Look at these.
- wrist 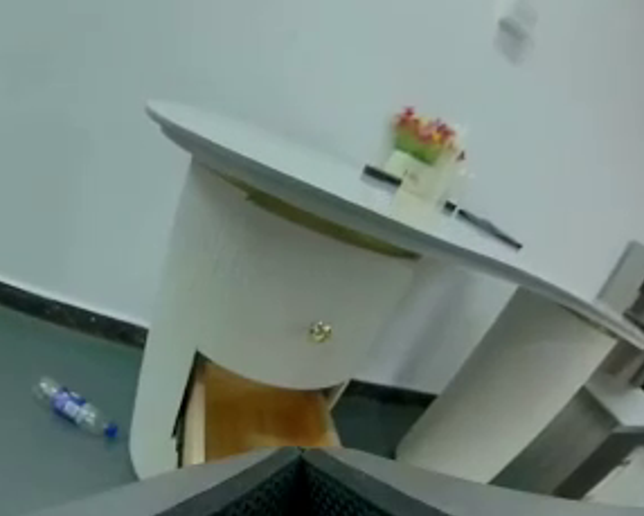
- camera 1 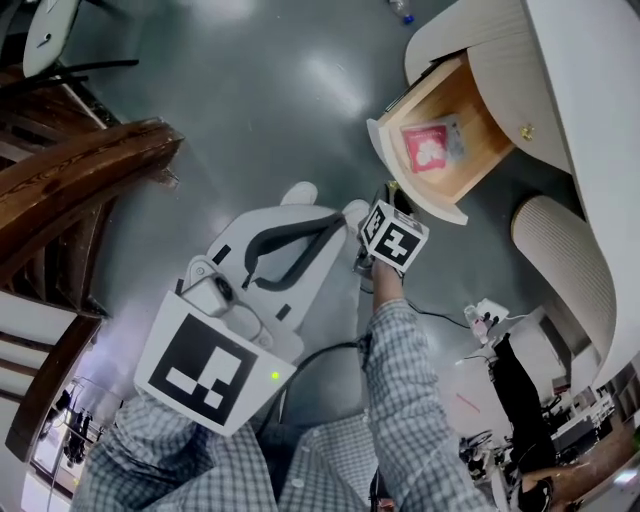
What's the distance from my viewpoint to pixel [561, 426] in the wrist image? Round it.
I'd say 123 centimetres.
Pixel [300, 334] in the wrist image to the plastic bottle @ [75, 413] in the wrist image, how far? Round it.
Roughly 68 centimetres in a straight line.
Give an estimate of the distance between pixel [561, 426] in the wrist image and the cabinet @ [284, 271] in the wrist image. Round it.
roughly 155 centimetres
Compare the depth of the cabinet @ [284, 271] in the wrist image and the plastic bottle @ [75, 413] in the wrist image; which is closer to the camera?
Looks like the cabinet.
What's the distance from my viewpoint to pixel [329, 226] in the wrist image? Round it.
Around 35 centimetres.
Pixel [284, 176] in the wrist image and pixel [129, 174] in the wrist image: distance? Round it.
Around 70 centimetres.
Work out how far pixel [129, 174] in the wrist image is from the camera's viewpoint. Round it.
78 centimetres.
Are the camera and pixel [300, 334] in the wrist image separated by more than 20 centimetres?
Yes
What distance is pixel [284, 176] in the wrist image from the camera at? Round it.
Looks like 27 centimetres.
